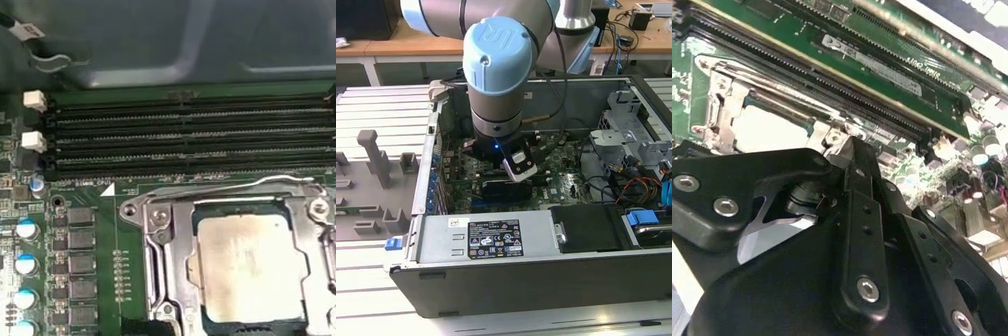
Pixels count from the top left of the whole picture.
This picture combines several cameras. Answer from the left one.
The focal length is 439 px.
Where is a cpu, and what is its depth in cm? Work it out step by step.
Pixel: (250, 264)
Edges: (187, 271), (306, 265)
Apparent size = √((306 − 187)² + (271 − 265)²) = 119 px
Physical size ≈ 5.0 cm
Depth = focal length × physical size ÷ apparent size = 439 × 5.0 ÷ 119 = 18.4 cm
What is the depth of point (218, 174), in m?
0.202
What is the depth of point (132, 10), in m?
0.174
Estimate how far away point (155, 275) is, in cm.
18.4
